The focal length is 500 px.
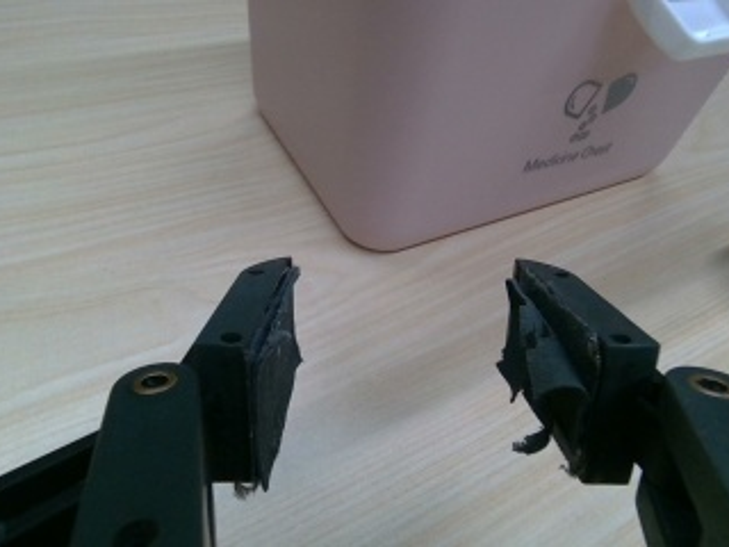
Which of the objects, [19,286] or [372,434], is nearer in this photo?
[372,434]

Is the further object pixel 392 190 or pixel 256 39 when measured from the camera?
pixel 256 39

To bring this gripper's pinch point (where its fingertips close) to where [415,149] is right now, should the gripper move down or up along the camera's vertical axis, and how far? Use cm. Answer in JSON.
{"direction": "up", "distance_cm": 5.3}

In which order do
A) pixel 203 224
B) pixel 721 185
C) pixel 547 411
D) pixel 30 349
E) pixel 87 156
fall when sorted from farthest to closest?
1. pixel 721 185
2. pixel 87 156
3. pixel 203 224
4. pixel 30 349
5. pixel 547 411

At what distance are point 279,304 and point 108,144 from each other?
214 mm

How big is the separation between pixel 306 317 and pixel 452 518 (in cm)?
8.8

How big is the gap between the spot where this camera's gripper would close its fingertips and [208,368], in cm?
5.3

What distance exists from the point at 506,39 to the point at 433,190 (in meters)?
0.062

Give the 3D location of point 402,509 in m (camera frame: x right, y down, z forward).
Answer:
(0.012, 0.072, 0.151)

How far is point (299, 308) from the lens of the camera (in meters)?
0.197

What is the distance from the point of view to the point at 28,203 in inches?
8.59

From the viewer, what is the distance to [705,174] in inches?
11.89

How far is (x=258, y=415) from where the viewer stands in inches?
2.93

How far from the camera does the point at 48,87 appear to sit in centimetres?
28.2

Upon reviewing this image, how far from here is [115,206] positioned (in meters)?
0.224

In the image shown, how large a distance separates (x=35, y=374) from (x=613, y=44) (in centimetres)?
24.1

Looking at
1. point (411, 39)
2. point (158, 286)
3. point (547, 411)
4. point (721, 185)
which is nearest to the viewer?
point (547, 411)

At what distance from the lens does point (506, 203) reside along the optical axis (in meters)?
0.236

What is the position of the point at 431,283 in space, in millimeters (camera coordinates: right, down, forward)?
(29, 4, 215)

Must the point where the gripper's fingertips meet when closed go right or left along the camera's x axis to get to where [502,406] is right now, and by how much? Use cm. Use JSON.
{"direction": "right", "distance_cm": 4.1}

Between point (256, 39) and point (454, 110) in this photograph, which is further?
point (256, 39)

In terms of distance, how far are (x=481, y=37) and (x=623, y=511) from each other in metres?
0.158

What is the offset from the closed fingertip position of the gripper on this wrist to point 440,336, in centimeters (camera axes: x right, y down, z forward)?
(2.1, 1.7, 8.3)

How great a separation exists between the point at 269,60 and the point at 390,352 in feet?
0.504

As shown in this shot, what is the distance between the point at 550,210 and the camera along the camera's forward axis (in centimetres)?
25.9

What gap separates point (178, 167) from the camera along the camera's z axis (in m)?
0.247

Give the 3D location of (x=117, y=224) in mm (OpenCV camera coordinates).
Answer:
(-109, -22, 216)
